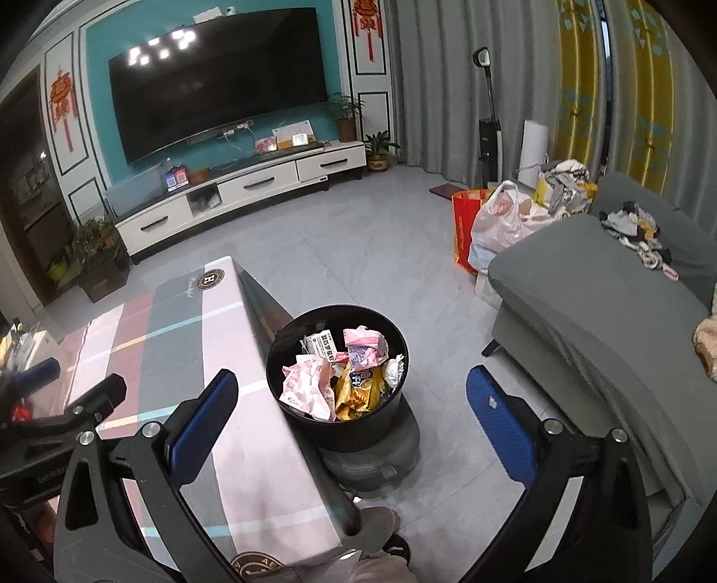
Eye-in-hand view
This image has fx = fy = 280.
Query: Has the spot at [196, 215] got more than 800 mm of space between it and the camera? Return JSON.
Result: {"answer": true}
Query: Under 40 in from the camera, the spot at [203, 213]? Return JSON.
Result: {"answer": false}
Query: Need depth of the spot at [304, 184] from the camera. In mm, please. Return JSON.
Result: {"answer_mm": 1988}
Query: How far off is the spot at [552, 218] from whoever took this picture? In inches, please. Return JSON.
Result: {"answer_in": 31.2}
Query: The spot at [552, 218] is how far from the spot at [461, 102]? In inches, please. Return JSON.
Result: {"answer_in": 57.1}
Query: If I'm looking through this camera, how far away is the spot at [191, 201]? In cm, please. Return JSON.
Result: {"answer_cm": 163.9}
